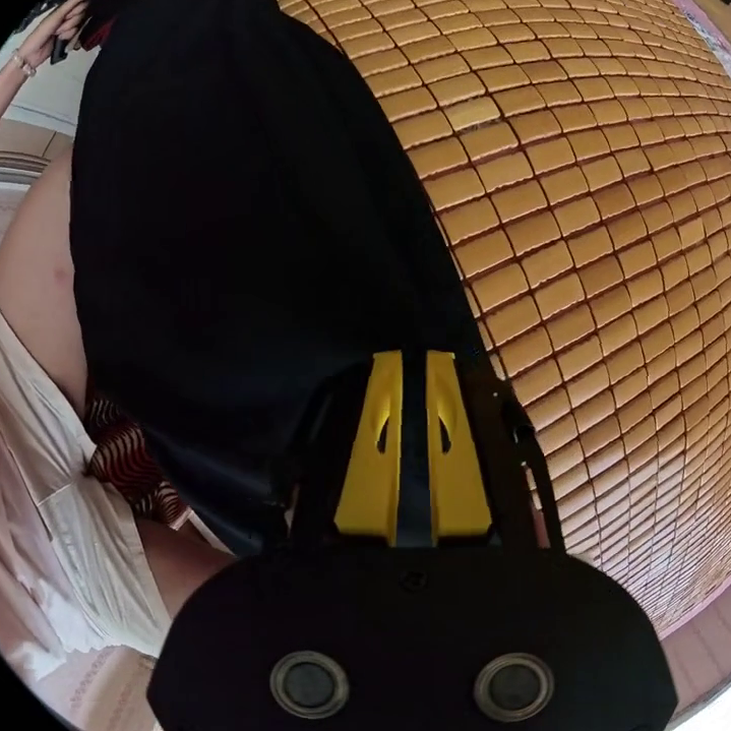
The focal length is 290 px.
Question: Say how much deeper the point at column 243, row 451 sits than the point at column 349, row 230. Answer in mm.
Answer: Approximately 47 mm.

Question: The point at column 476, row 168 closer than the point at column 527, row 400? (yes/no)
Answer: Yes.

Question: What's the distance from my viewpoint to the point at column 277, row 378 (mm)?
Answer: Around 178 mm.

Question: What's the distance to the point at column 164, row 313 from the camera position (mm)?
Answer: Around 179 mm.

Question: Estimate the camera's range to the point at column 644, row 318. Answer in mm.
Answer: Close to 137 mm.

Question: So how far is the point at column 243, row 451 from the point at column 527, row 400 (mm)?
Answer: Straight line: 199 mm.

